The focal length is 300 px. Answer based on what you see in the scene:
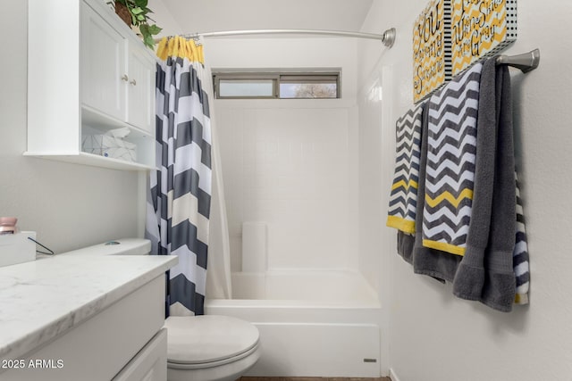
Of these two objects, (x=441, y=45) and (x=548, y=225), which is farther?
(x=441, y=45)

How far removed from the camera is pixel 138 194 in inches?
68.4

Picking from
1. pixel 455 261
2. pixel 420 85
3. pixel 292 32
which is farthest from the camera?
pixel 292 32

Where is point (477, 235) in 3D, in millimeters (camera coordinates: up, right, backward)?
(-111, 475, -742)

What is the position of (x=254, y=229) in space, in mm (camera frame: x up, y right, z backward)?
(-338, -273, -2576)

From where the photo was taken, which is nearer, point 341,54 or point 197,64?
point 197,64

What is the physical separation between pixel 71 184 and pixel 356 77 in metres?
2.31

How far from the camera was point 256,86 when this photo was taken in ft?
9.20

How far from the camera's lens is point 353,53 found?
2.69 m

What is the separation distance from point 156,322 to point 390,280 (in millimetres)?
1290

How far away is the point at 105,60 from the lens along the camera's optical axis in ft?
3.89

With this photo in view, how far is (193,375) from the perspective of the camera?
1075mm

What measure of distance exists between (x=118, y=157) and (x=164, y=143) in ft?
1.27

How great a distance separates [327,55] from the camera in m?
2.70

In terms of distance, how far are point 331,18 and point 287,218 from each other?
1658mm

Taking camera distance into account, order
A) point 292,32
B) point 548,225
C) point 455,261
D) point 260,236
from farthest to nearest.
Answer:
point 260,236
point 292,32
point 455,261
point 548,225

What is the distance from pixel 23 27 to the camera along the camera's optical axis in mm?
1027

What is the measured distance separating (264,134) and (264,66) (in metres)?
0.63

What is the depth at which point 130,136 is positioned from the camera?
157 cm

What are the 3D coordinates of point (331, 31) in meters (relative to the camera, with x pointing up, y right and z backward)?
(0.92, 0.26, -1.74)

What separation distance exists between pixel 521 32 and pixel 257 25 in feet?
6.89

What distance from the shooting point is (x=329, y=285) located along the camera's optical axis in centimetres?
255

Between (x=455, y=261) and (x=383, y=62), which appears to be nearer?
(x=455, y=261)
